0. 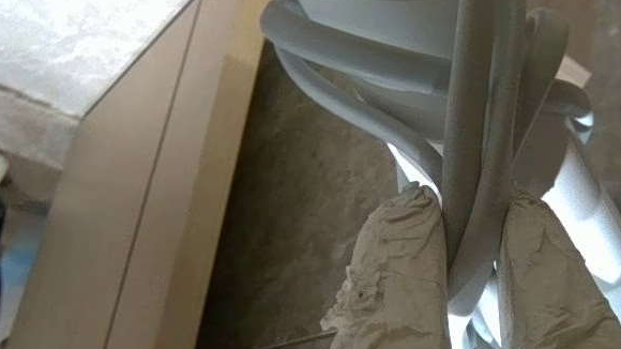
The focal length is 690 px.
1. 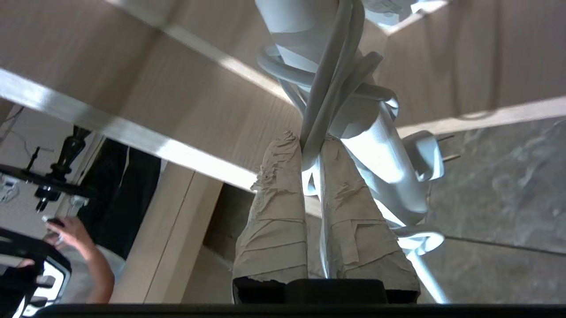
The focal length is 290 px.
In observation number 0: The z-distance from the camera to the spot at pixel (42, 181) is 6.0 feet.
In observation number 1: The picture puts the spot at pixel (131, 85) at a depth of 0.7 feet.
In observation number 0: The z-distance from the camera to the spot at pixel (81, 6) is 4.2 feet.
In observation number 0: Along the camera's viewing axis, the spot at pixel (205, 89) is 2.9 feet out.
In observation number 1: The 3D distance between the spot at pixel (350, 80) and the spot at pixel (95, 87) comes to 0.6 feet.
